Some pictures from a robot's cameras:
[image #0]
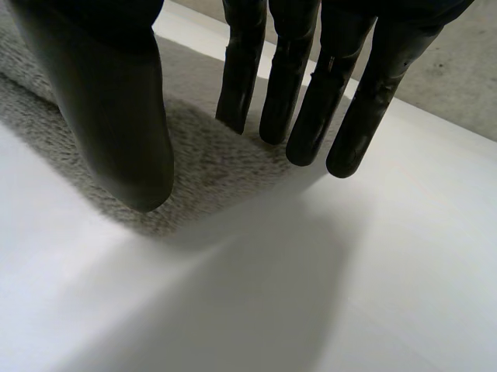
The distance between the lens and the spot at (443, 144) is 45.0cm.
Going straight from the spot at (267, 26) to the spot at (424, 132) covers 41.9cm.
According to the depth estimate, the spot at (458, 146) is 45.6cm from the camera.
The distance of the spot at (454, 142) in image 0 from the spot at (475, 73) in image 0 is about 13.5cm.
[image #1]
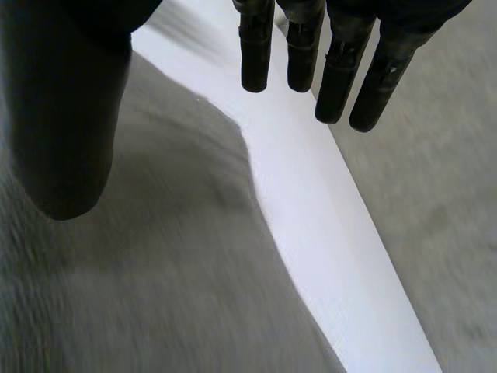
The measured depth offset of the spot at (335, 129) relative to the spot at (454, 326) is 17.3cm.
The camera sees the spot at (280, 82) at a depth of 58.6cm.
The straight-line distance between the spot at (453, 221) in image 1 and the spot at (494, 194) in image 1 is 7.2cm.
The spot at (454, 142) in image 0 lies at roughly 46.6cm from the camera.
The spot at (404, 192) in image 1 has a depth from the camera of 56.7cm.
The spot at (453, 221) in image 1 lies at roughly 51.1cm from the camera.
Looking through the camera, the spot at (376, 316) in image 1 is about 44.8cm away.
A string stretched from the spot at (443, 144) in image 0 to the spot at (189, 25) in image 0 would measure 52.6cm.
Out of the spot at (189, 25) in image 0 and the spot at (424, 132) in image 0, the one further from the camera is the spot at (189, 25) in image 0.
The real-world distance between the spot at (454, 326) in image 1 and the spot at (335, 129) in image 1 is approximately 41.9cm.
